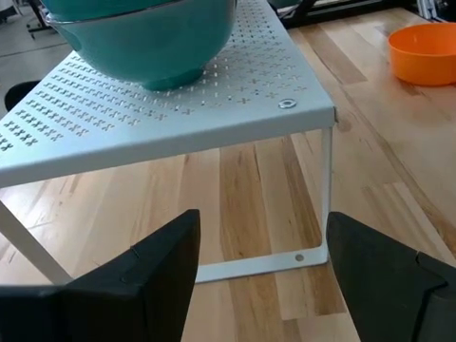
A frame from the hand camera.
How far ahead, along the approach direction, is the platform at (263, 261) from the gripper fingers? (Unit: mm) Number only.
114
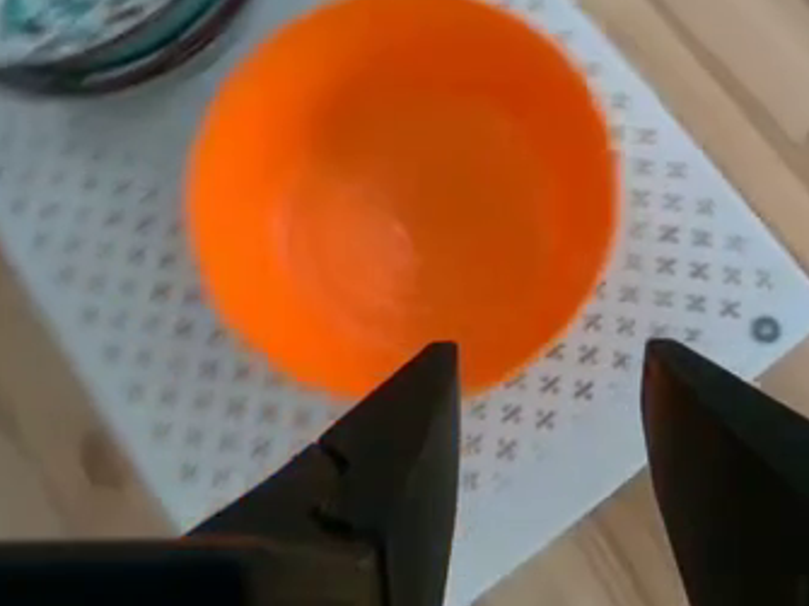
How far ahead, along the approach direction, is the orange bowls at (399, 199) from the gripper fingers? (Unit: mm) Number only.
145
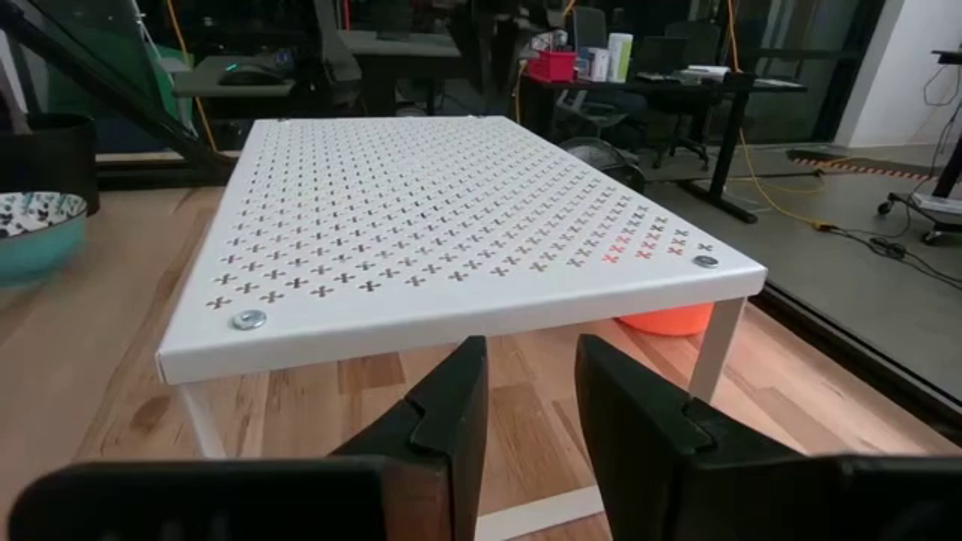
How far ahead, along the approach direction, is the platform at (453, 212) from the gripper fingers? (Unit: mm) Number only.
135
